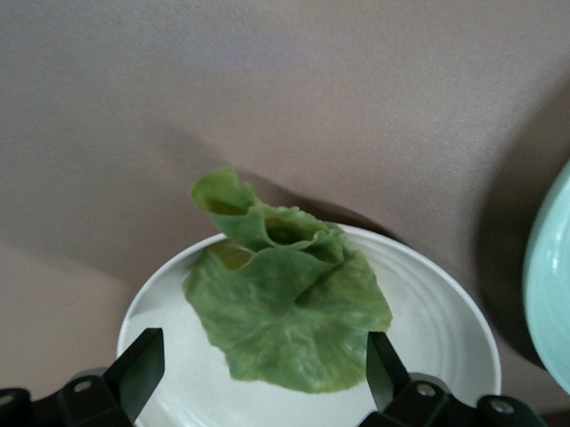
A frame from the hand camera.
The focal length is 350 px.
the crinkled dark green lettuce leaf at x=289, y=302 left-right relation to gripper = Right
